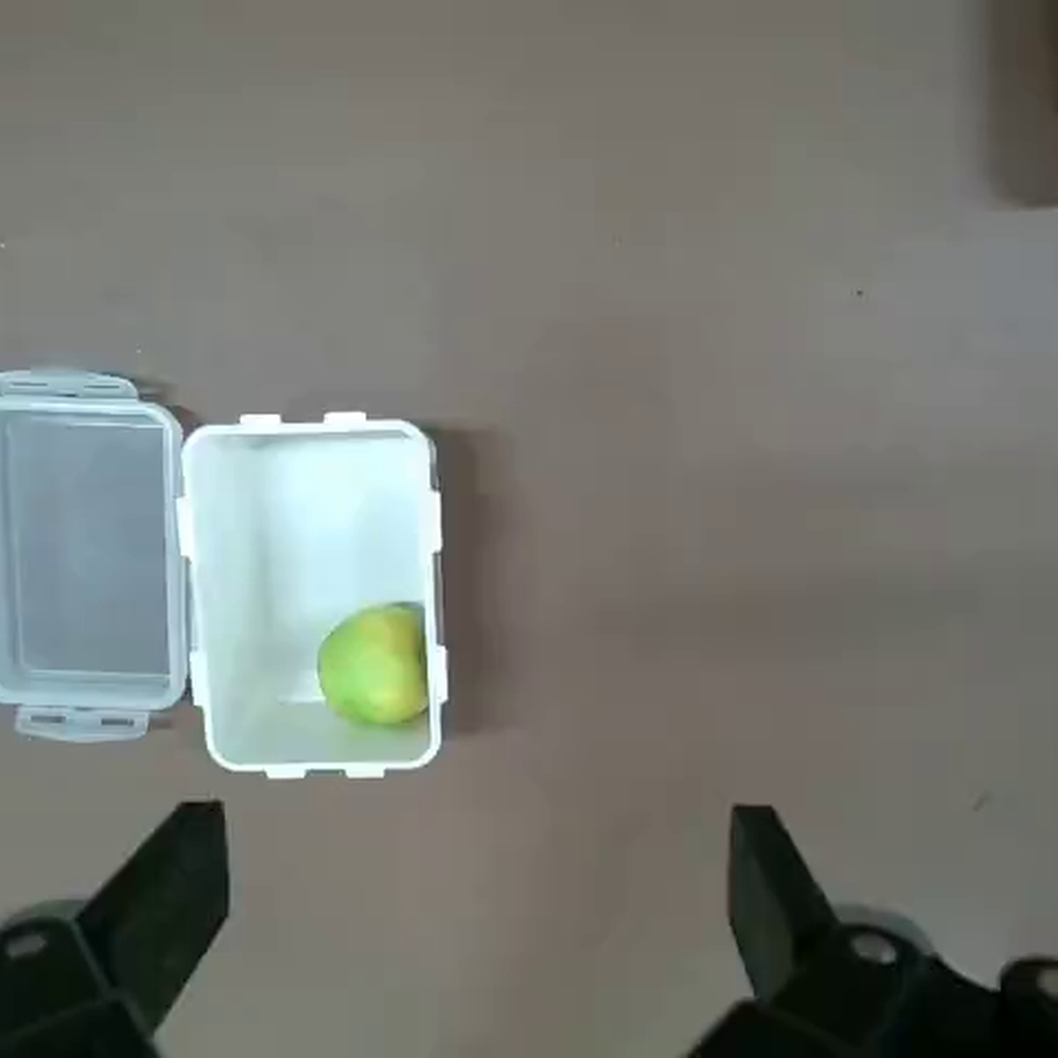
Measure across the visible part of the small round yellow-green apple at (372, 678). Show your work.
Real span ≈ 7.9 cm
Opposite edges: (372, 607), (372, 724)
Span in pixels = 724 - 607 = 117 px
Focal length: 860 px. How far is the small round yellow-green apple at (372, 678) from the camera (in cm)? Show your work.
Distance = focal length × real span / span in pixels = 860 × 7.9 / 117 = 58.1 cm
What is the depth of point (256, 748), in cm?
56.0
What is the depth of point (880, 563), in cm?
62.3
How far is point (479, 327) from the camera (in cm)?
59.8
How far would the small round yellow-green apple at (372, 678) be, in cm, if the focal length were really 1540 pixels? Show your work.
Distance = focal length × real span / span in pixels = 1540 × 7.9 / 117 = 104.0 cm
